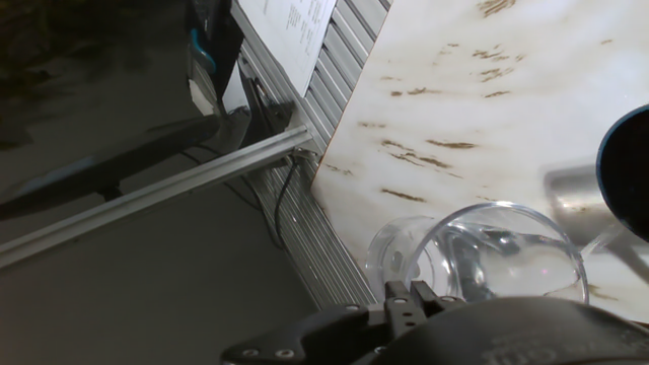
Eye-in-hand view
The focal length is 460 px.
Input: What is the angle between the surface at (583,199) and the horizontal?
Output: 0°
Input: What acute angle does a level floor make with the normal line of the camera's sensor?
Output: 26°
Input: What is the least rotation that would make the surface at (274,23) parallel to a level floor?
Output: 0°
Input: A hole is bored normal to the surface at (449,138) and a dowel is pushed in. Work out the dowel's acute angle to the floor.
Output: 90°
